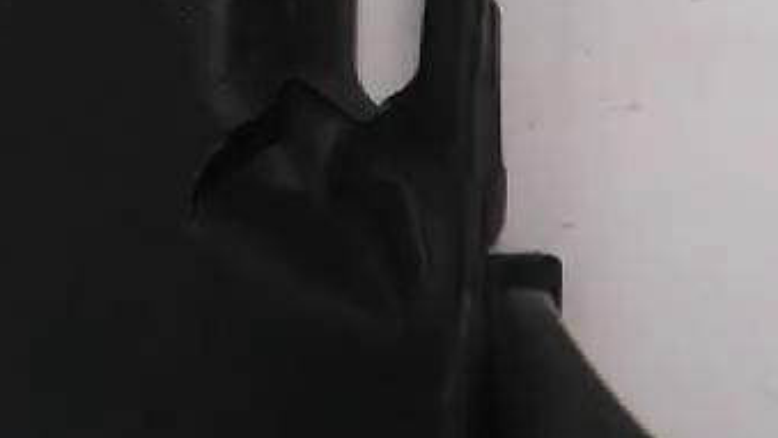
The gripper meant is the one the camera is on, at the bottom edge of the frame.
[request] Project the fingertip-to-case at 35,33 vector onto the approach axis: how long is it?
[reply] roughly 13.8 centimetres
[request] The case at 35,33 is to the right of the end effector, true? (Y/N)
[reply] N
